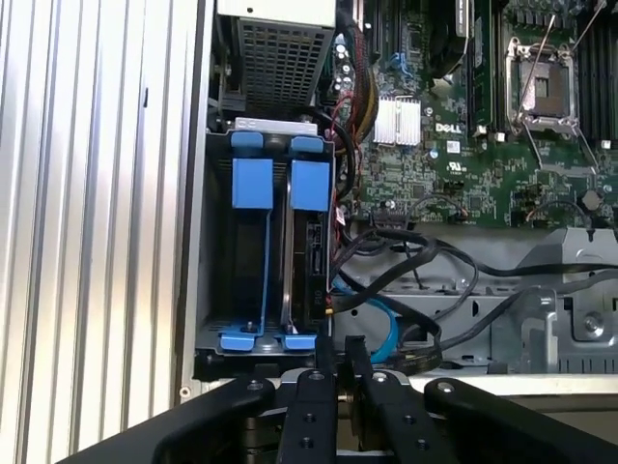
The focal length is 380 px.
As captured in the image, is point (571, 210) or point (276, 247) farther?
point (571, 210)

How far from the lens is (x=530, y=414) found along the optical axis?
87 millimetres

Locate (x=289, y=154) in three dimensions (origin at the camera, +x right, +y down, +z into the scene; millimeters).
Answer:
(-10, -45, 206)

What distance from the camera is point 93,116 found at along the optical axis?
33.8 cm

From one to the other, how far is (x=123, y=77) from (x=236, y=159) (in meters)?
0.225

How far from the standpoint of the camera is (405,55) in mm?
361

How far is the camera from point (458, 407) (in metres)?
0.093

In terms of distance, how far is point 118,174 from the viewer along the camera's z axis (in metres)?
0.339

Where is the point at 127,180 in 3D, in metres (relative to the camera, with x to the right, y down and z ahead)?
(-0.161, -0.051, 0.340)

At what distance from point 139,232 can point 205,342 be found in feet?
0.611

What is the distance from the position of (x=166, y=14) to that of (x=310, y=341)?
339mm

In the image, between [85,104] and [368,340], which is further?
[85,104]

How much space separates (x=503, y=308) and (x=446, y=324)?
3.8cm

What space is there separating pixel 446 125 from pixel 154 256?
297mm

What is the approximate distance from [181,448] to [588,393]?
21.7 centimetres

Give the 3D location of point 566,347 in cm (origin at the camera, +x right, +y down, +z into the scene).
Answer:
(18.9, 8.1, 27.7)

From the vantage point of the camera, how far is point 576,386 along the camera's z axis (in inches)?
7.88

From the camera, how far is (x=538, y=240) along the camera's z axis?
0.380 m

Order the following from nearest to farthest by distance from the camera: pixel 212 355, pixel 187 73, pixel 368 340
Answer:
1. pixel 212 355
2. pixel 368 340
3. pixel 187 73

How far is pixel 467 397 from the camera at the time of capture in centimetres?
9.5

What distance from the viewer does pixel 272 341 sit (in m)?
0.203

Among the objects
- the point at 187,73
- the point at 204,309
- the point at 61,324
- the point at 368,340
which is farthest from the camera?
the point at 187,73

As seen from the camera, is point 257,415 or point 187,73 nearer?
point 257,415
